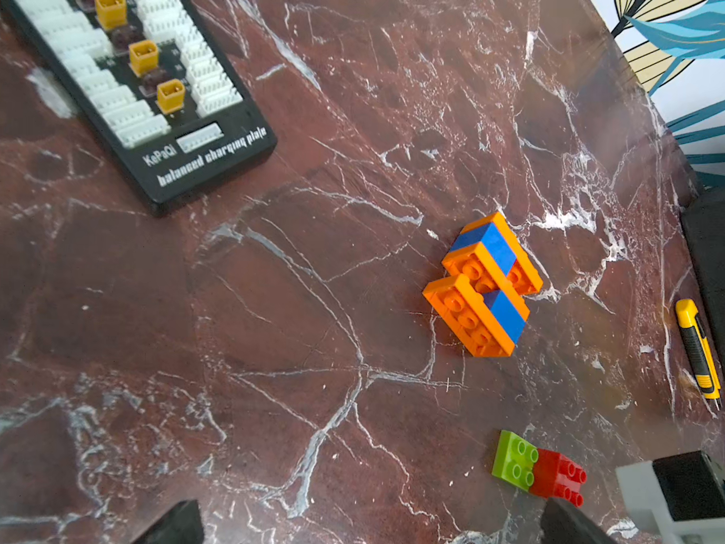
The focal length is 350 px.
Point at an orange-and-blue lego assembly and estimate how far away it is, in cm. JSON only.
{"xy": [474, 299], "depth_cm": 22.1}
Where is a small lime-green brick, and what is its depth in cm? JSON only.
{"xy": [516, 454], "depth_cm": 25.9}
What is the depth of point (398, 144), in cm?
24.2
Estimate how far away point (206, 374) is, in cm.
16.5
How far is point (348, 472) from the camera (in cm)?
19.8
